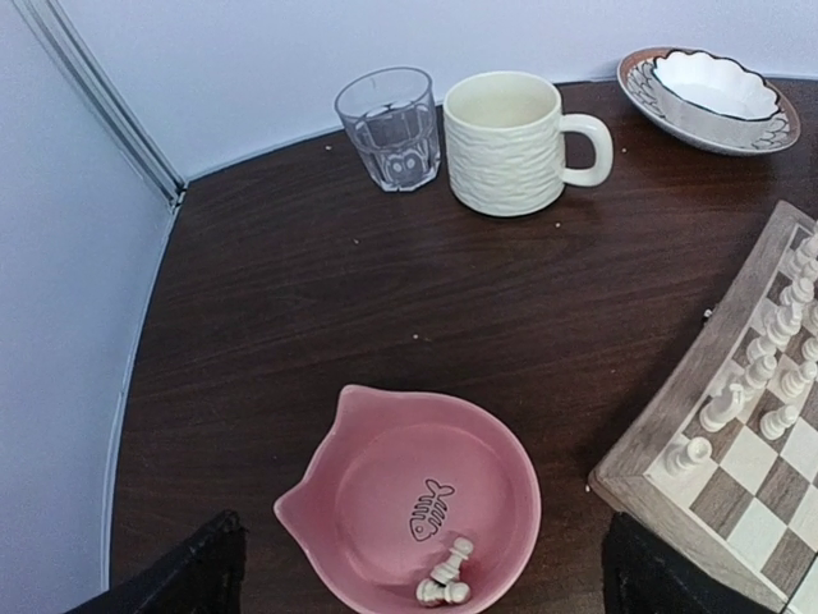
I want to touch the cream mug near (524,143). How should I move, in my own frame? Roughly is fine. Estimate: 69 millimeters right, 83 millimeters up and 242 millimeters forward.
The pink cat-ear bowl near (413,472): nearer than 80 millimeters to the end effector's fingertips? no
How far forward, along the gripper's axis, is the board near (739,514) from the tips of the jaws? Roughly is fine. 52 millimeters from the fingertips.
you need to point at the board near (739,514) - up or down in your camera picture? Down, as the camera sees it.
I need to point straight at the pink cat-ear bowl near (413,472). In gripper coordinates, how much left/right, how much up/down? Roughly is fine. To center the pink cat-ear bowl near (413,472) on the tool axis, the gripper moves 7 millimeters left and 96 millimeters down.
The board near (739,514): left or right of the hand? Looks like right.
